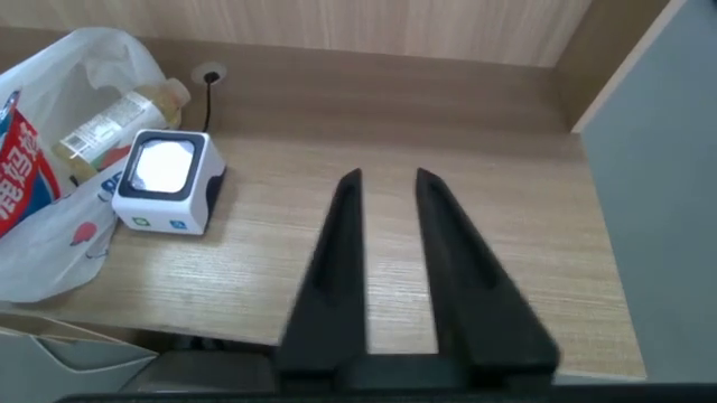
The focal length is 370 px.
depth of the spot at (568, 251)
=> 0.371 meters
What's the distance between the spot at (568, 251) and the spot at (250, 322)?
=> 0.319 meters
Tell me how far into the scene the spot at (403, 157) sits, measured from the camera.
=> 0.426 meters
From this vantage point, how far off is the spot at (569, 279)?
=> 0.356 meters
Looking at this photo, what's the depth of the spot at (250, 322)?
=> 0.325 meters
